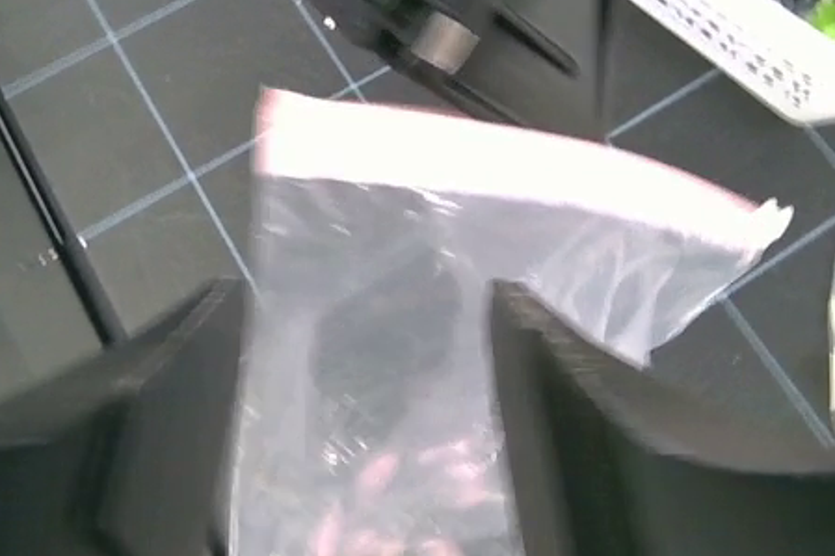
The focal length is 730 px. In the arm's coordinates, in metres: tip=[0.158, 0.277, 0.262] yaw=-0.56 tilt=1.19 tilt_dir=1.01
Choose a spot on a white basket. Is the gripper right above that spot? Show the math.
White basket: pixel (802, 73)
Spot straight below the gripper: (371, 388)
Gap right in the picture ≈ 0.213 m
Gap up in the picture ≈ 0.146 m
Picture right, in the arm's axes = (cos(yaw), sin(yaw)) = (cos(-0.56), sin(-0.56)) = (0.847, -0.531)
Picture up, in the arm's axes = (-sin(yaw), cos(yaw)) = (0.531, 0.847)
Move = gap right · picture right + gap up · picture up = 0.213 · (0.847, -0.531) + 0.146 · (0.531, 0.847) = (0.258, 0.011) m
New position = tip + move = (0.158, 0.277) + (0.258, 0.011) = (0.416, 0.288) m
Length of the move = √(0.258² + 0.011²) = 0.258 m
Lined up (within 0.02 m)? 0.258 ≥ 0.02, so no
